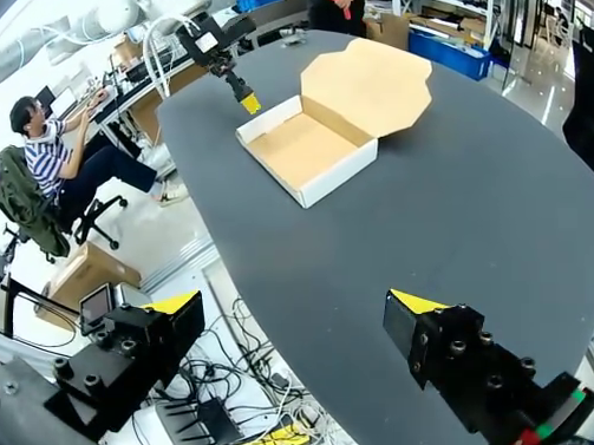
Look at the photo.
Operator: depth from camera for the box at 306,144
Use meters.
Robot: 0.406 meters
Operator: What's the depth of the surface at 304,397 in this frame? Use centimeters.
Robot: 78.8 centimeters
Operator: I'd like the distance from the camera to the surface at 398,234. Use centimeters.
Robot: 29.1 centimeters
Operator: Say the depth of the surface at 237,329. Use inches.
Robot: 38.3 inches
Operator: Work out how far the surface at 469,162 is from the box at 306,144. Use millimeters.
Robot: 277 millimeters
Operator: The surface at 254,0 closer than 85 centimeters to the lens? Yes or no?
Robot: no
